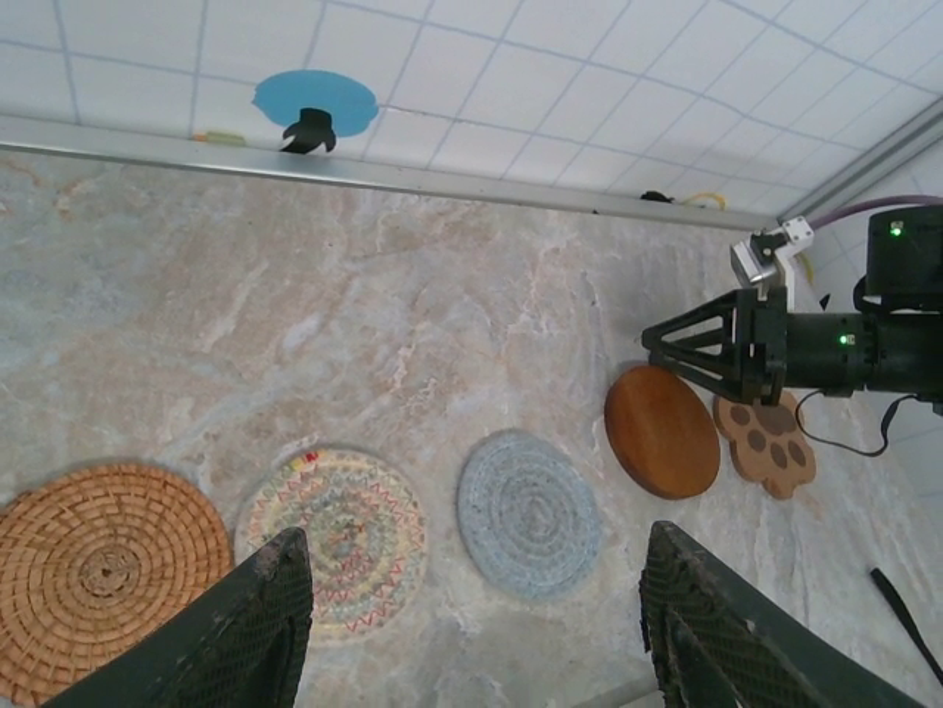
The round brown rattan coaster located at (x=96, y=568) should sit in the middle of the final image. Trimming is not allowed, only adding canvas: which side, left or right? -> Left.
To keep the part of the round brown rattan coaster located at (x=96, y=568) in the shot while discarding one half, left or right, which half goes? -> Right.
